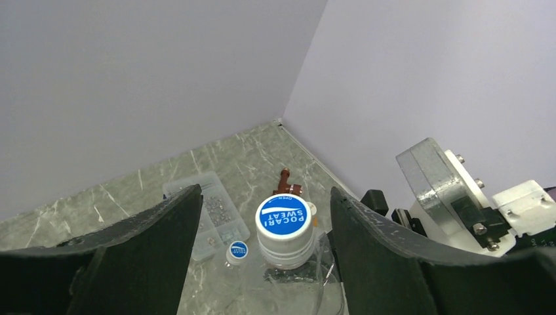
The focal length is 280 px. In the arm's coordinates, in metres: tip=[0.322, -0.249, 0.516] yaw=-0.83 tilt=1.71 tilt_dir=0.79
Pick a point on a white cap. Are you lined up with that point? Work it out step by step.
White cap: at (282, 216)
Where the gripper would land, going straight down: (263, 197)
Offset right in the picture ≈ 0.010 m
Offset up in the picture ≈ -0.012 m
Picture right, in the arm's axes = (cos(yaw), sin(yaw)) = (cos(-0.83), sin(-0.83)) = (0.675, -0.738)
Picture up, in the arm's axes = (-sin(yaw), cos(yaw)) = (0.738, 0.675)
Move = offset right × picture right + offset up × picture up = 0.010 × (0.675, -0.738) + (-0.012) × (0.738, 0.675) = (-0.002, -0.015) m
Target = tip + move = (0.322, -0.249) + (-0.002, -0.015) = (0.320, -0.264) m
Distance to move = √((-0.002)² + (-0.015)²) = 0.015 m
Lined up (within 0.02 m)? 0.015 < 0.02, so yes
